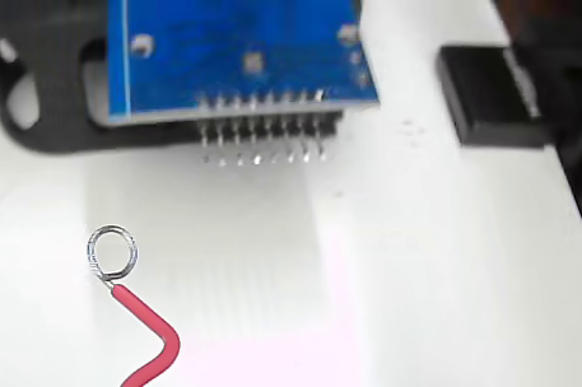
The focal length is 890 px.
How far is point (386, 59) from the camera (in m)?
0.386
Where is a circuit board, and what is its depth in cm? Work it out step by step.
Location: (190, 60)
Endpoints: (108, 61), (363, 54)
Apparent size = √((363 − 108)² + (61 − 54)²) = 255 px
Real size ≈ 8.4 cm
Depth = focal length × real size / apparent size = 890 × 8.4 / 255 = 29.3 cm
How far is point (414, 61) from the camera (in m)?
0.387
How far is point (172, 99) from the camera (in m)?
0.267
